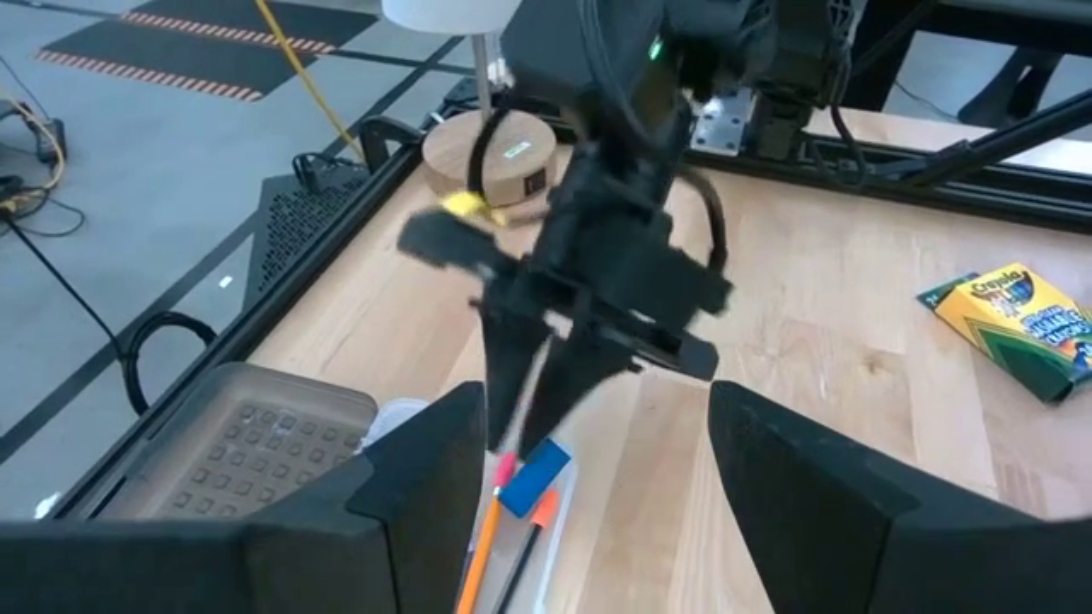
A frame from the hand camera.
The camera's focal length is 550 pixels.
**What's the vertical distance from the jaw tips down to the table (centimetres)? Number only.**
25.1

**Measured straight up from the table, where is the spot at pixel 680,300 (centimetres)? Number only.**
17.4

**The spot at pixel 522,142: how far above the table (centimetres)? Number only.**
3.2

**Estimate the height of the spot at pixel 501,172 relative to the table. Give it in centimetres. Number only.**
3.1

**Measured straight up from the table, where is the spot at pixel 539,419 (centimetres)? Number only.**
9.5

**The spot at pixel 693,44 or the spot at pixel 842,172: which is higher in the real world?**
spot at pixel 693,44

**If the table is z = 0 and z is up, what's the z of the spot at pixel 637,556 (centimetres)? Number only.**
0.0

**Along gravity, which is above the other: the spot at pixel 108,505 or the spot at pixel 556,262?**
spot at pixel 556,262

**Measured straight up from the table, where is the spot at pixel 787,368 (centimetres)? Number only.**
0.0

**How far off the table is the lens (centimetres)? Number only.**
34.6

